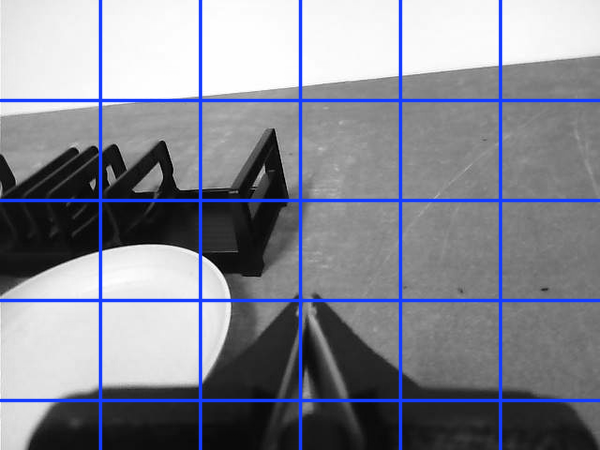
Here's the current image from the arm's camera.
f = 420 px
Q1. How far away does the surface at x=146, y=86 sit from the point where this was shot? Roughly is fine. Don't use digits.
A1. Eight hundred twenty-two millimetres

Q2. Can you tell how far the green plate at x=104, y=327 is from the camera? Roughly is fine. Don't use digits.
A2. Three hundred sixteen millimetres

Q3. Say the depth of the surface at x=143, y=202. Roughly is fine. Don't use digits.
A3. Four hundred twenty-four millimetres

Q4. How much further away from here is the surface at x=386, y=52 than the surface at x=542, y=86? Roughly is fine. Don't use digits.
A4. One hundred thirty-seven millimetres

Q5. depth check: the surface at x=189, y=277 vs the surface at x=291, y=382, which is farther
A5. The surface at x=189, y=277

